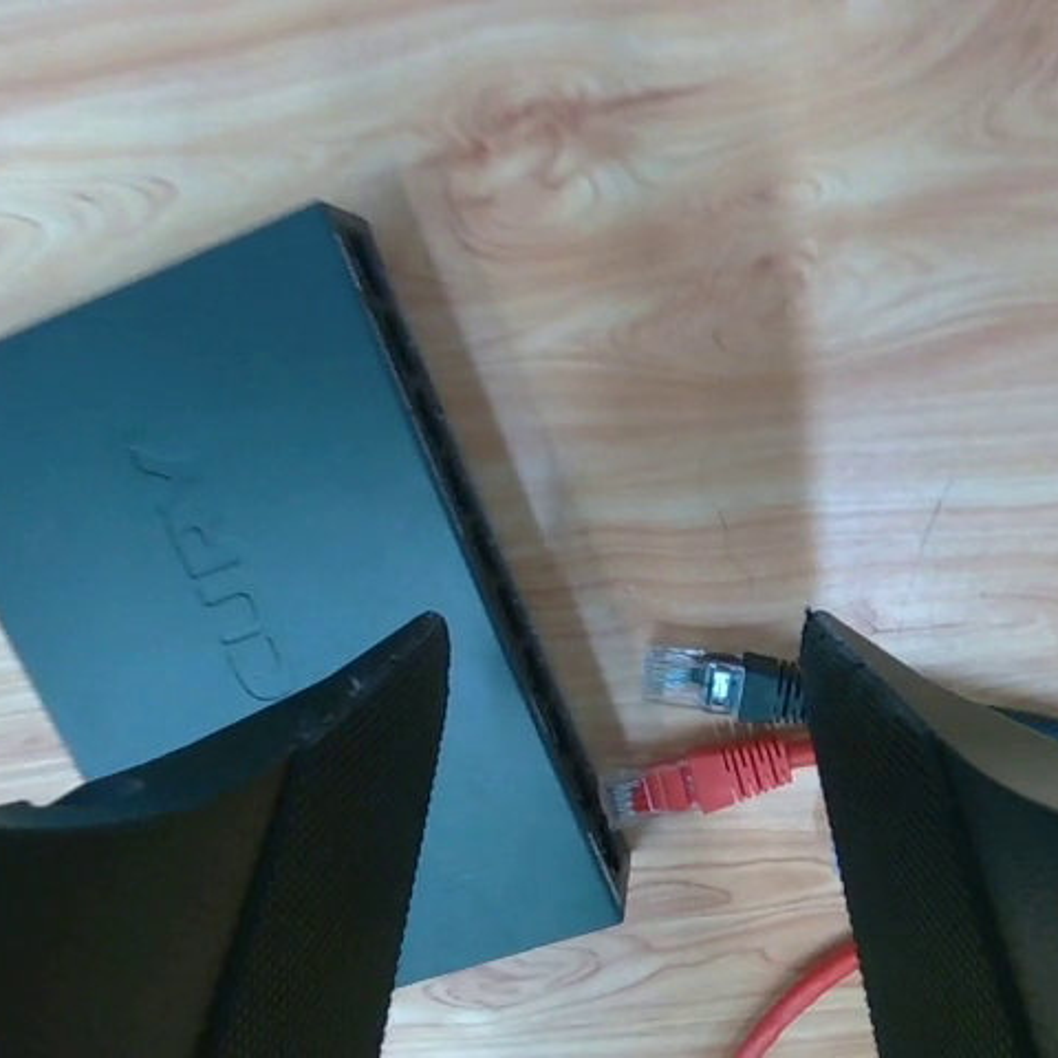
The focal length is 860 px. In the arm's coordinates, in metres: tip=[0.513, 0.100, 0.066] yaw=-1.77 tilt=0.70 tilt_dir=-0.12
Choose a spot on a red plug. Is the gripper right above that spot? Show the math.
Red plug: at (717, 776)
Going straight down, the gripper lands at: (639, 582)
Error right in the image: about 0.018 m
Error up in the image: about -0.042 m
Image right, in the arm's axes = (cos(yaw), sin(yaw)) = (cos(-1.77), sin(-1.77)) = (-0.198, -0.980)
Image up, in the arm's axes = (-sin(yaw), cos(yaw)) = (0.980, -0.198)
Move = error right * image right + error up * image up = 0.018 * (-0.198, -0.980) + (-0.042) * (0.980, -0.198) = (-0.045, -0.009) m
New position = tip + move = (0.513, 0.100) + (-0.045, -0.009) = (0.468, 0.091) m
Length of the move = sqrt((-0.045)^2 + (-0.009)^2) = 0.046 m
Lined up (within 0.02 m)? 0.046 >= 0.02, so no
